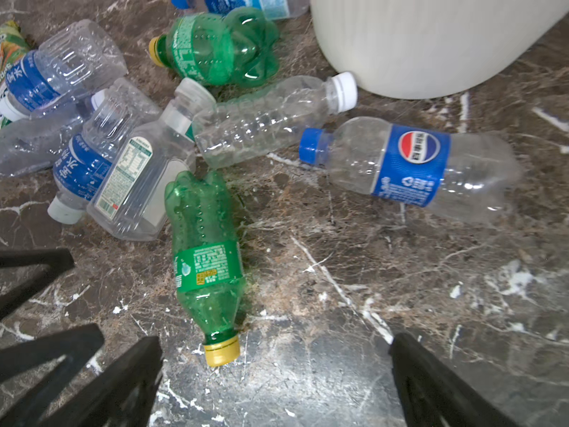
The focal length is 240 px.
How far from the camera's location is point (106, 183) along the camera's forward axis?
226mm

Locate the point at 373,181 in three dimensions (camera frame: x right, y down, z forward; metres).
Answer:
(0.071, -0.024, 0.192)

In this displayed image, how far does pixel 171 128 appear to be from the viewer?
9.27 inches

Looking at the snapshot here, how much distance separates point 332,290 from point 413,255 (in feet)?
0.26

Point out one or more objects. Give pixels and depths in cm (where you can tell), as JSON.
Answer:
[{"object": "blue-capped Pepsi bottle", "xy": [411, 166], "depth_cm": 17.7}, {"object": "yellow cap", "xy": [222, 352], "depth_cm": 20.1}, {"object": "clear white-capped bottle", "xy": [267, 115]}]

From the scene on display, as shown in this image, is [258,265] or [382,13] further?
[258,265]

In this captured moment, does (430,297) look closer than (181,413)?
Yes

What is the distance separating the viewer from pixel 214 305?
0.659ft

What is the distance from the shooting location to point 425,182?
6.95 inches

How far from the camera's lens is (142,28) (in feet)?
1.04

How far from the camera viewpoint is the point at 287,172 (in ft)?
0.83

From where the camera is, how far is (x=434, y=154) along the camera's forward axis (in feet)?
0.57

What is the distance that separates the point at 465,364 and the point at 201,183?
0.27 meters

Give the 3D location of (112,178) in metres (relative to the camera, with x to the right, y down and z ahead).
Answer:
(-0.166, -0.032, 0.224)

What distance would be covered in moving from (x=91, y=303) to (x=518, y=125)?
1.567 feet

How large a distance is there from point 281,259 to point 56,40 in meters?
0.35

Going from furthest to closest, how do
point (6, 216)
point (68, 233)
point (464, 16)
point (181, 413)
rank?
point (6, 216)
point (68, 233)
point (181, 413)
point (464, 16)

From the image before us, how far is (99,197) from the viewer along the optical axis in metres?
0.23
